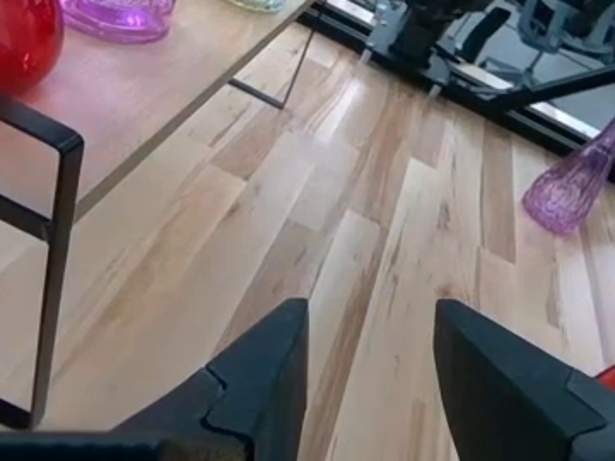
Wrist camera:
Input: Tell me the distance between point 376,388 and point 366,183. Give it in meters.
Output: 0.232 m
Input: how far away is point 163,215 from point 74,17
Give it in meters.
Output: 0.167 m
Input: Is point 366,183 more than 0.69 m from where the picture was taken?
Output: Nope
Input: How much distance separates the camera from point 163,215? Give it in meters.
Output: 0.417 m
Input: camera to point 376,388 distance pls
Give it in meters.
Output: 0.373 m
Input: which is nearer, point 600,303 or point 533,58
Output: Point 600,303
